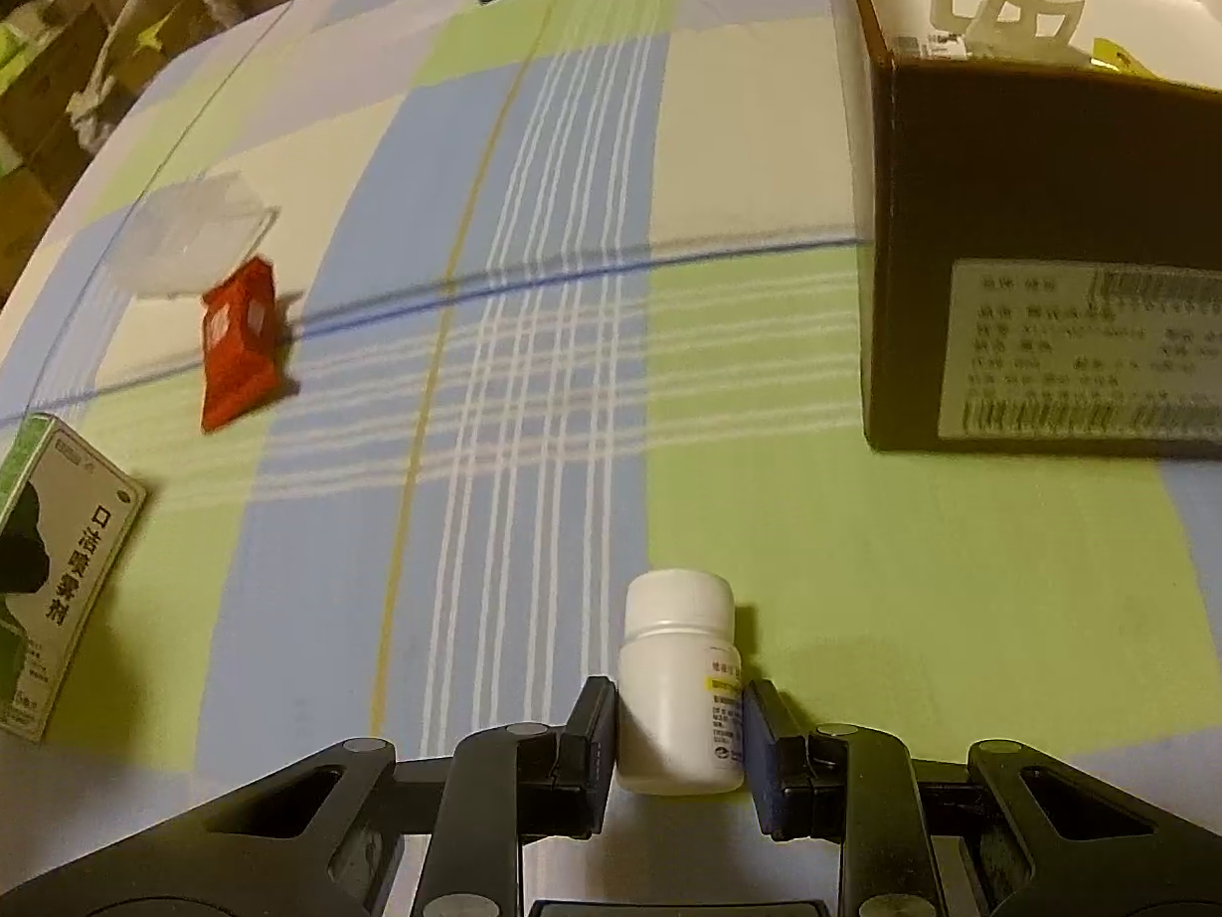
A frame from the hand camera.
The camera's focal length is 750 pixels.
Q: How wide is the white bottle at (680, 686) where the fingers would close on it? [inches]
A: 0.9 in.
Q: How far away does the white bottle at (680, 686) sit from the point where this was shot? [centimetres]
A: 13.5 cm.
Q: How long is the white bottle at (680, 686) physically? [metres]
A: 0.044 m.
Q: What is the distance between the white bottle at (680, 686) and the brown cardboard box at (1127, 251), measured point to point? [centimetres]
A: 12.0 cm.
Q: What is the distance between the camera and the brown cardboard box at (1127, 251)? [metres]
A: 0.117 m.
